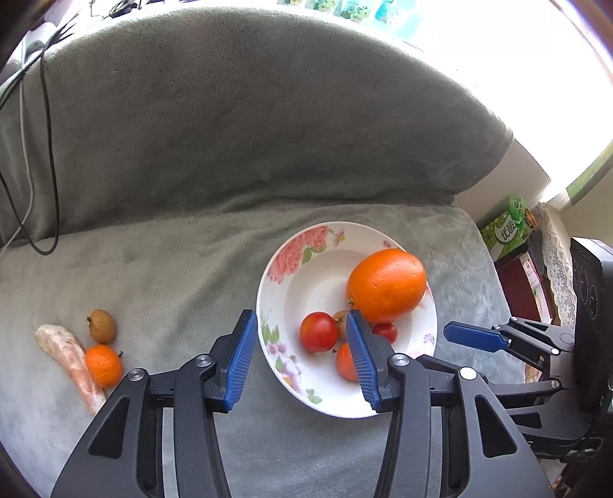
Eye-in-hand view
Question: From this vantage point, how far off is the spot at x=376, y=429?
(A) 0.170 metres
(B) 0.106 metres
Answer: A

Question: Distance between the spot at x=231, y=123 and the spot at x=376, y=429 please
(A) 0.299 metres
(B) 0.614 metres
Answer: A

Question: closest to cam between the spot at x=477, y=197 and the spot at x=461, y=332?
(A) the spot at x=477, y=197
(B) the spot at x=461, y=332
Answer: B

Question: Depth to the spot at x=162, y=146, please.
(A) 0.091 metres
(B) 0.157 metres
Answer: B

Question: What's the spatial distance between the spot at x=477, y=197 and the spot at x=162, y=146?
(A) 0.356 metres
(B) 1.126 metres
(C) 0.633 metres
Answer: C

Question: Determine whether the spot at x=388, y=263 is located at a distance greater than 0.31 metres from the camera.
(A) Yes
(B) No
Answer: B

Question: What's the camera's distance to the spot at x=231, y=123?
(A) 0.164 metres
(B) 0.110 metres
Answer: A

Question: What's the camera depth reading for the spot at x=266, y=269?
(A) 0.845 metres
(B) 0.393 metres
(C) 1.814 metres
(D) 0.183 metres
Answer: D

